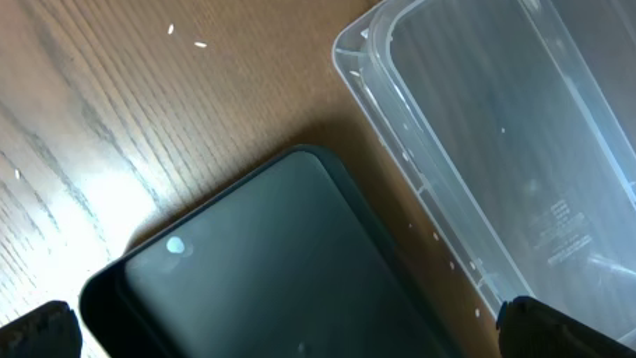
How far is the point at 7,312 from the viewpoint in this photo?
1.016ft

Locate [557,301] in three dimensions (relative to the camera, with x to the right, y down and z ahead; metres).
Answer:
(0.177, 0.091, 0.353)

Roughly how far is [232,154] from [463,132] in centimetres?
16.0

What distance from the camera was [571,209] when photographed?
341mm

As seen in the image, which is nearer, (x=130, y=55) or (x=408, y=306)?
(x=130, y=55)

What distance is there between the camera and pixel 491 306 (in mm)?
348

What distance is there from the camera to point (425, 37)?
1.005 ft

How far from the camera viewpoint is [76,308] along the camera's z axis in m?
0.316

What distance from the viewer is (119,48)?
28.5cm

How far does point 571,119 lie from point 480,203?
8.6 centimetres

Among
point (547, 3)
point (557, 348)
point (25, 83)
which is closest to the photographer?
point (557, 348)

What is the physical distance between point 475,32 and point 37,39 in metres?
0.290

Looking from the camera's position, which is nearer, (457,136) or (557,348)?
(557,348)

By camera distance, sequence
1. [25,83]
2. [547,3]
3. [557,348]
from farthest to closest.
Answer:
[547,3], [25,83], [557,348]

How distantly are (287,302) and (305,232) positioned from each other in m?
0.054

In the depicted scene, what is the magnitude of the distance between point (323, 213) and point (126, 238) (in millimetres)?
139

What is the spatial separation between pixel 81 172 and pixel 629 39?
1.271ft

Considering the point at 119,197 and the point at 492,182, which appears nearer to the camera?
the point at 119,197

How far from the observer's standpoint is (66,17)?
27.7 cm

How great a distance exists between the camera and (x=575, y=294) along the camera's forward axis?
0.354 m

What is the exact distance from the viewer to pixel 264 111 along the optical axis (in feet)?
0.997

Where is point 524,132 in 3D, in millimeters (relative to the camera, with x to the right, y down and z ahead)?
(144, -33, 326)

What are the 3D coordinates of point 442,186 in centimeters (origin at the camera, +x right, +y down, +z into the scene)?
(8.7, 0.5, 32.7)
